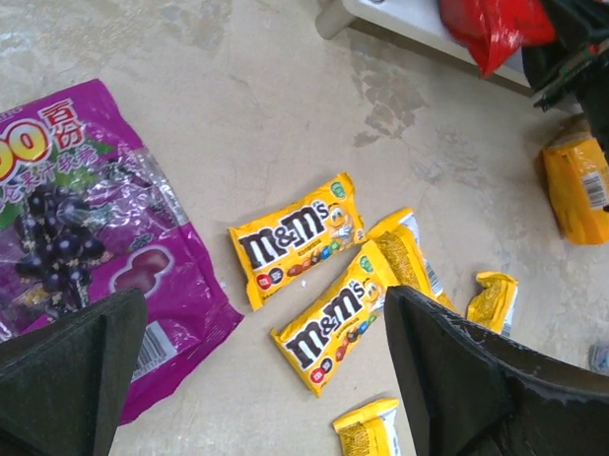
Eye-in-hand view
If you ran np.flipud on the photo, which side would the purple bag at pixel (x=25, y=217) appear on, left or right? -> left
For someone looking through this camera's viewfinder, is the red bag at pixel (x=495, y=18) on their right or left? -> right
